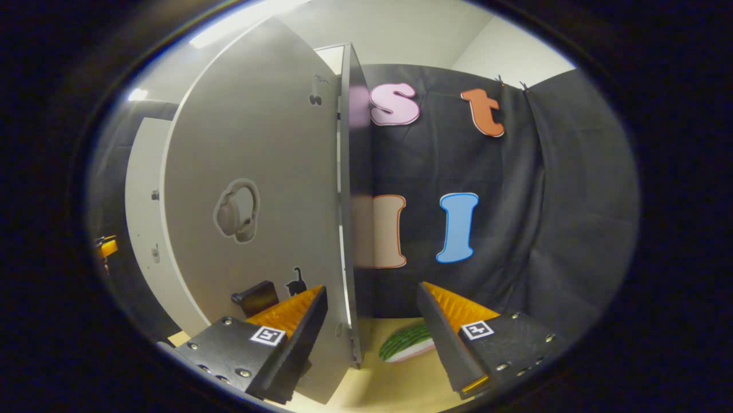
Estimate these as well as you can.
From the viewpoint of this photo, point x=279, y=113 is 15.0 cm away.
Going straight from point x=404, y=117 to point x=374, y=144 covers 17.8 cm.
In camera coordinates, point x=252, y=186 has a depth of 13.0 cm.
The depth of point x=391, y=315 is 74.0 cm.
